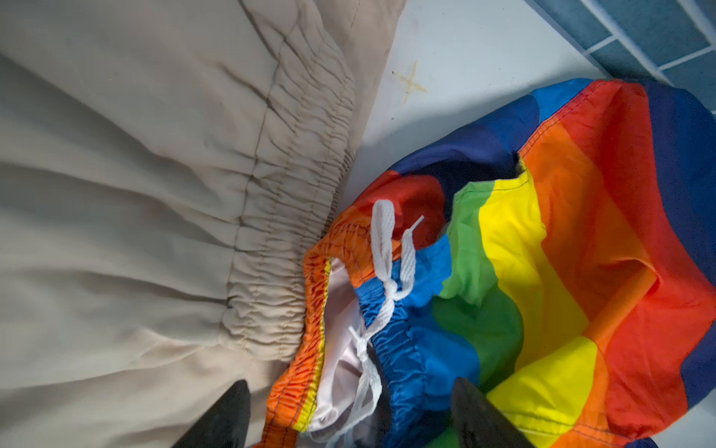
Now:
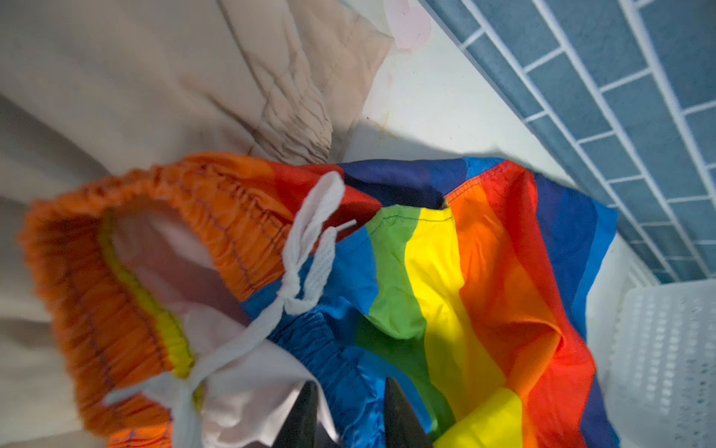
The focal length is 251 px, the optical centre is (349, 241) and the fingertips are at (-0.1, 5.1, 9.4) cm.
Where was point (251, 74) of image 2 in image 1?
[257, 33]
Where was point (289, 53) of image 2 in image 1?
[297, 8]
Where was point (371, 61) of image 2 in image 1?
[391, 5]
